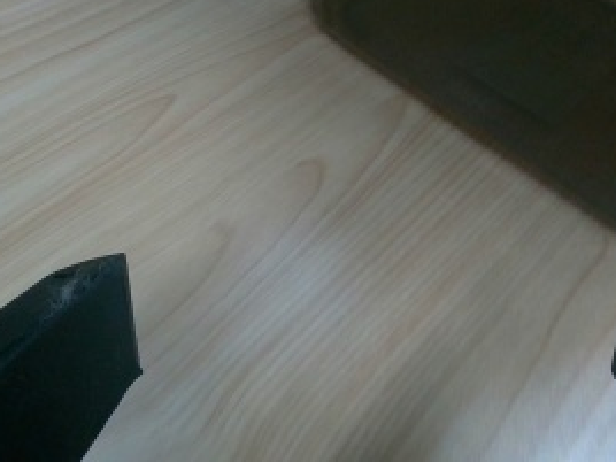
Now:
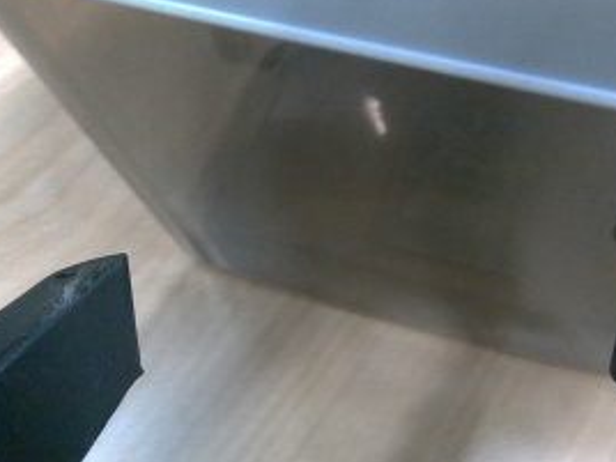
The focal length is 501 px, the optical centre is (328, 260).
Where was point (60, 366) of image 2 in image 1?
on the gripper
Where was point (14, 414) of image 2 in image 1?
on the gripper
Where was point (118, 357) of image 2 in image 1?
on the gripper
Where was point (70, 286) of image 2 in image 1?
on the gripper
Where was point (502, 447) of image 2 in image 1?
out of view
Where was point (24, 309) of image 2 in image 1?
on the gripper
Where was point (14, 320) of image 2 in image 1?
on the gripper
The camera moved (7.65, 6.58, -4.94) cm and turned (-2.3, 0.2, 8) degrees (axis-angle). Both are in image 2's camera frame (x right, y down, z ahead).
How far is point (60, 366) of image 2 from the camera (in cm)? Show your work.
In image 1: it moves with the camera, so can't triangulate
Depth ≈ 6.7 cm
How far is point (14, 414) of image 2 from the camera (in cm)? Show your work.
In image 1: it moves with the camera, so can't triangulate
Depth ≈ 5.9 cm
